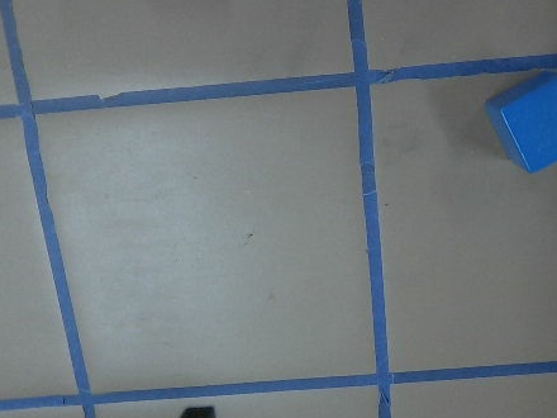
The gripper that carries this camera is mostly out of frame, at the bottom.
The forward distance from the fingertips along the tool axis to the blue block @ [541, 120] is 23 centimeters.
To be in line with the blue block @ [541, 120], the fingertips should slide 11 centimeters to the right.
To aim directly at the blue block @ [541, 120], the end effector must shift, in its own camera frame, up.
